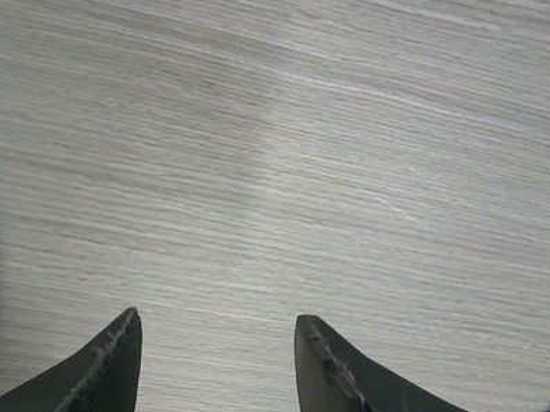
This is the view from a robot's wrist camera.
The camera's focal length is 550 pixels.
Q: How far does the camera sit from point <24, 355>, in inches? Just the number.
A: 10
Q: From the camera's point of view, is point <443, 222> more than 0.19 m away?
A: yes
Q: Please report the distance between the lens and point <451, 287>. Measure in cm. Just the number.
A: 29
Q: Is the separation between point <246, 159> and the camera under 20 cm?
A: no
